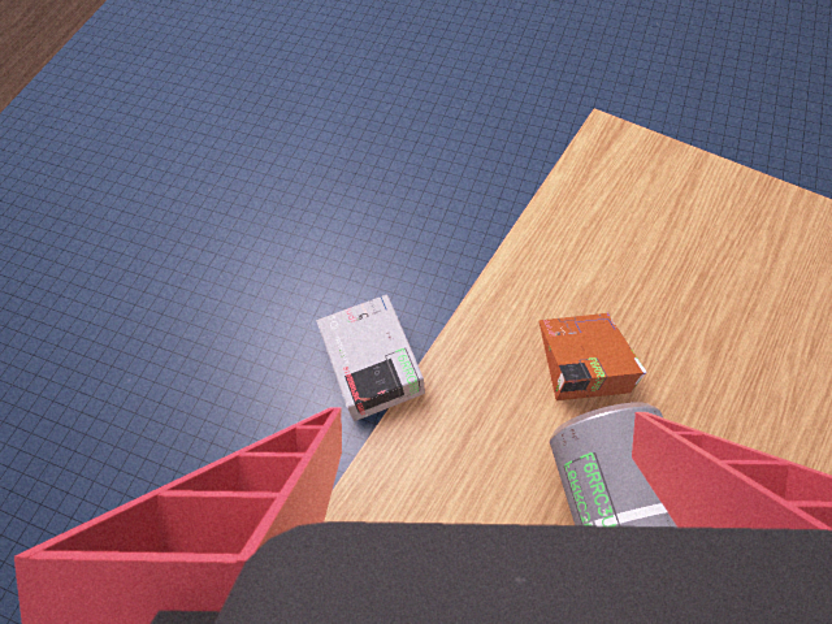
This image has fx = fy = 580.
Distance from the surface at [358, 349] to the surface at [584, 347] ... 5.8 inches
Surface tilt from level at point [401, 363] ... 0 deg
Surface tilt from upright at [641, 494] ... 83 deg
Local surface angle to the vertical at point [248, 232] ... 90 deg
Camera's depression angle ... 62 deg
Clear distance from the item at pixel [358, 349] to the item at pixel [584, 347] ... 3.4 inches
